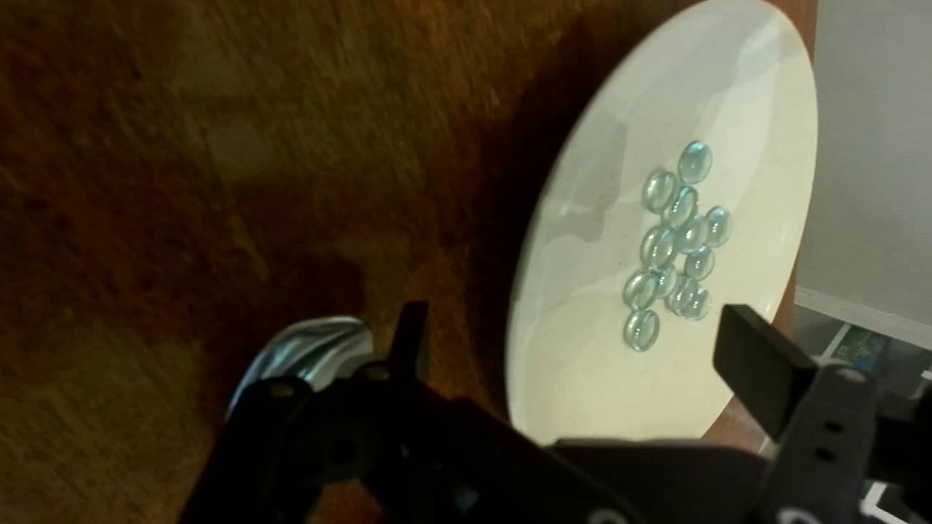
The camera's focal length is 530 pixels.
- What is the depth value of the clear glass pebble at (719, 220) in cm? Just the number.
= 26.6
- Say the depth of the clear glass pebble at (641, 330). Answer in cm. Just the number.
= 25.1
